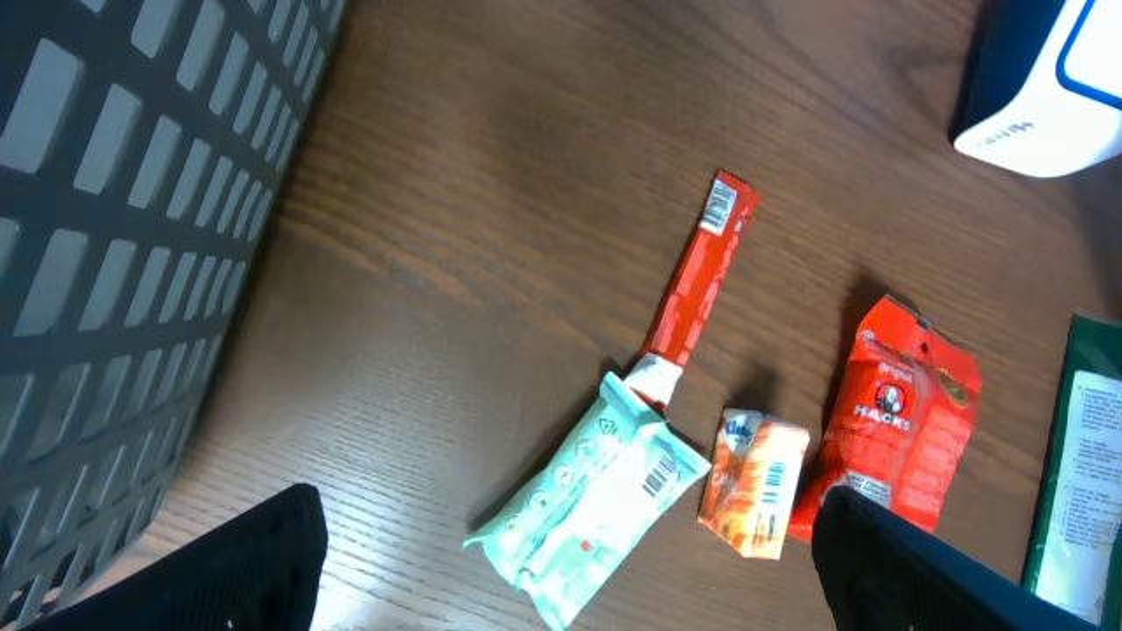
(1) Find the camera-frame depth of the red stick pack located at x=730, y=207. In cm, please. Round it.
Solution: 35 centimeters from the camera.
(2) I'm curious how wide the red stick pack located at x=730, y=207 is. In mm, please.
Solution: About 28 millimeters, judging by the image.
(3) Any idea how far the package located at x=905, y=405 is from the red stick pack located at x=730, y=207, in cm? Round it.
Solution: About 16 centimeters, straight-line.
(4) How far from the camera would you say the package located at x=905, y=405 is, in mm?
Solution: Its depth is about 332 millimeters.
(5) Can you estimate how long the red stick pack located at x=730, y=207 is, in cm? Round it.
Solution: 15 centimeters or so.
